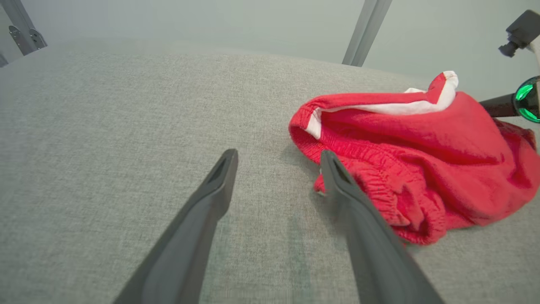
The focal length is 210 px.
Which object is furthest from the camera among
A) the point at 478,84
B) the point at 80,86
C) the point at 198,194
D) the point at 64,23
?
the point at 478,84

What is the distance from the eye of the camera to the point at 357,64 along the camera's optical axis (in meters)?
0.660

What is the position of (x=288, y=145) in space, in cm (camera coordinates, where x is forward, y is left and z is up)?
(18.9, -1.7, 0.0)

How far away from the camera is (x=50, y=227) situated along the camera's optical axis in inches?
4.76

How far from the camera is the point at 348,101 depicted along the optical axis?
153mm

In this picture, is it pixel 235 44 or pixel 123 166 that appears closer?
pixel 123 166

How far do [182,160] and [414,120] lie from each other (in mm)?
187

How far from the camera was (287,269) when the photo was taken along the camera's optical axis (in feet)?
0.406

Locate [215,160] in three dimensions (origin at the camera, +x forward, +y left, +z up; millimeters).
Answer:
(168, 45, -13)

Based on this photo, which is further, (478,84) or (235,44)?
(478,84)

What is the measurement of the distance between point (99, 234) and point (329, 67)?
1.124ft

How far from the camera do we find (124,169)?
0.153 m

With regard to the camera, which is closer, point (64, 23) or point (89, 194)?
point (89, 194)

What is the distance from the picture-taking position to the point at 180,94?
8.69 inches

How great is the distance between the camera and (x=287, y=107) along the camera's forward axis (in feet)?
0.743

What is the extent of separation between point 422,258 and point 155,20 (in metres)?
0.761

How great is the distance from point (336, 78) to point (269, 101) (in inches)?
5.11

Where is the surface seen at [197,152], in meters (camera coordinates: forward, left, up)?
(0.171, 0.060, -0.006)

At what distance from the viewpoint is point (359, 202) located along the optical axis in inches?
2.86

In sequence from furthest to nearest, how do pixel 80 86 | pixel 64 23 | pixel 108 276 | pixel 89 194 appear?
pixel 64 23
pixel 80 86
pixel 89 194
pixel 108 276

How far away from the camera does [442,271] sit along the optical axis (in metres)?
0.133

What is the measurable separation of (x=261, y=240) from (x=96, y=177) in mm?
128

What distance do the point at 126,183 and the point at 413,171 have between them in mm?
207
